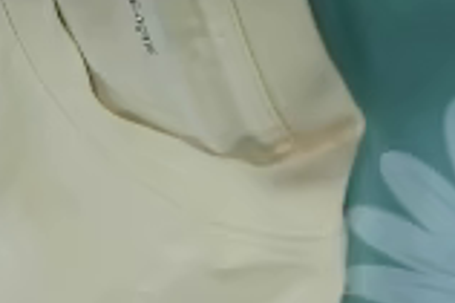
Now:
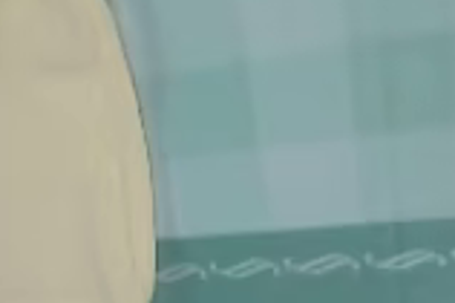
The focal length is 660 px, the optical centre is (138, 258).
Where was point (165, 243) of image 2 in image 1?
out of view
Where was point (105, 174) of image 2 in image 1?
out of view
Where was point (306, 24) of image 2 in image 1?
out of view
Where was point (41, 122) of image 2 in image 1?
out of view
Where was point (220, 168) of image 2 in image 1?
out of view
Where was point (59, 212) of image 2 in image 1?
out of view
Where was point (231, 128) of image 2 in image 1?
out of view
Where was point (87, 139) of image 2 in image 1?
out of view
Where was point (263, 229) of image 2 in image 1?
out of view
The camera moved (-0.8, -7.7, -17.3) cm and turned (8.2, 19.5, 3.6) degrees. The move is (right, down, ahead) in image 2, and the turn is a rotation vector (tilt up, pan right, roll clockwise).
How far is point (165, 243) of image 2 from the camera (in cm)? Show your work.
In image 1: out of view, so can't triangulate
Depth by eye: about 33.8 cm
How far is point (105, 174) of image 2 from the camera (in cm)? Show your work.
In image 1: out of view, so can't triangulate
Depth by eye: about 33.2 cm
